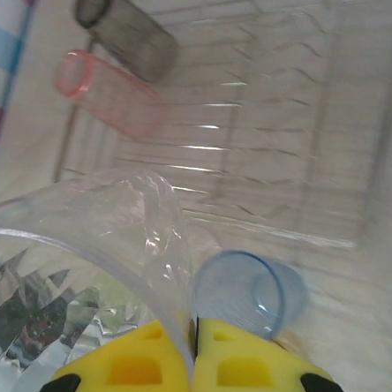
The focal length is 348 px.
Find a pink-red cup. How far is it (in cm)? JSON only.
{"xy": [104, 95], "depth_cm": 44.9}
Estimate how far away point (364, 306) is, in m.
0.37
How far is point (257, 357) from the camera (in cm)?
6.9
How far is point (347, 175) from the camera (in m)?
0.40
